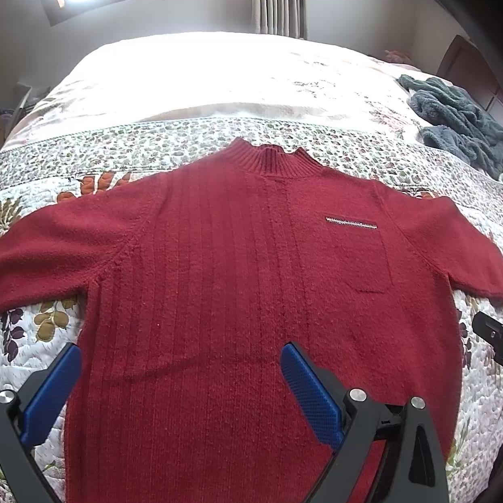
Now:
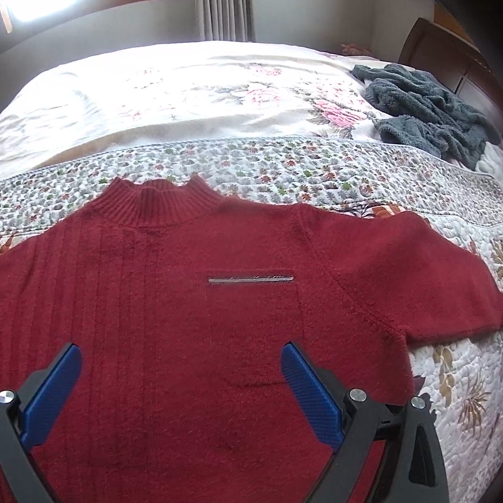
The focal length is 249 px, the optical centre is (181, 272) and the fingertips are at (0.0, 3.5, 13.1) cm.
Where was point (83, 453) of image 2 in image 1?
[244, 349]
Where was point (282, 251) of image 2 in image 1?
[366, 208]
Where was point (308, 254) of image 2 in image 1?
[382, 213]
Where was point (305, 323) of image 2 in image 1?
[387, 255]
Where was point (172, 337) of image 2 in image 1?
[310, 252]
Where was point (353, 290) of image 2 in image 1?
[413, 240]
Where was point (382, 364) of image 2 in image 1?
[435, 292]
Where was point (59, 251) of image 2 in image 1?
[196, 184]
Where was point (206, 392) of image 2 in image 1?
[338, 292]
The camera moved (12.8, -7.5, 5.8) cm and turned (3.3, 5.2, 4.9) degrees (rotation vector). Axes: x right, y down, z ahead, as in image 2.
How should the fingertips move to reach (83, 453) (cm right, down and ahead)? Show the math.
Same point in image 1: (244, 349)
Lens distortion: too large to triangulate
Estimated depth ≈ 15.9 cm
Right of the camera ≈ -8.4 cm
Down from the camera ≈ 15.5 cm
Offset = (right, down, depth) - fingertips = (-8.4, 15.5, 15.9) - (0.0, 3.5, 13.1) = (-8.4, 12.0, 2.8) cm
Is that point where the fingertips would close? no
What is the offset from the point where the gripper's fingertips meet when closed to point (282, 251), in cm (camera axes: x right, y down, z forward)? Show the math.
Same point in image 1: (366, 208)
Lens distortion: too large to triangulate
Estimated depth ≈ 24.6 cm
Right of the camera ≈ 10.6 cm
Down from the camera ≈ -2.3 cm
Offset = (right, down, depth) - fingertips = (10.6, -2.3, 24.6) - (0.0, 3.5, 13.1) = (10.6, -5.8, 11.5) cm
Is that point where the fingertips would close? no
